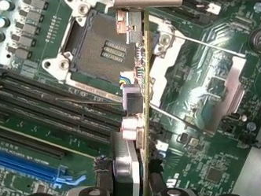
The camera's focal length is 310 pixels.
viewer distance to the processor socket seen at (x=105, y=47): 24.8 cm
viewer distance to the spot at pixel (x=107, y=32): 24.5 cm
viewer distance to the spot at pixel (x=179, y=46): 24.2 cm
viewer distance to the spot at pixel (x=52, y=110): 25.5 cm
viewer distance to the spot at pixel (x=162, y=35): 24.8 cm
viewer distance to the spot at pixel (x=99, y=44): 24.6 cm
